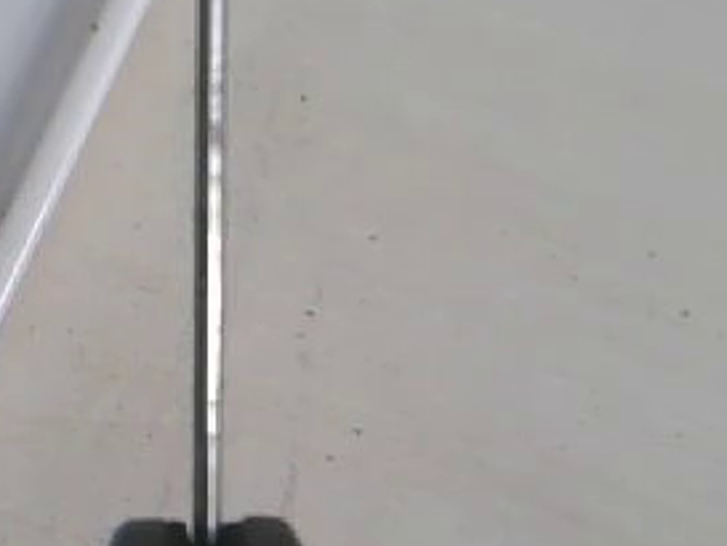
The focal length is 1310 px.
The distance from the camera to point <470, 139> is 0.226 metres.
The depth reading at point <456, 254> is 0.222 metres.
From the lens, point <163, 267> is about 0.225 metres away.
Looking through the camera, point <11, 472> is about 0.218 metres away.
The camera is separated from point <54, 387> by 0.221 metres.
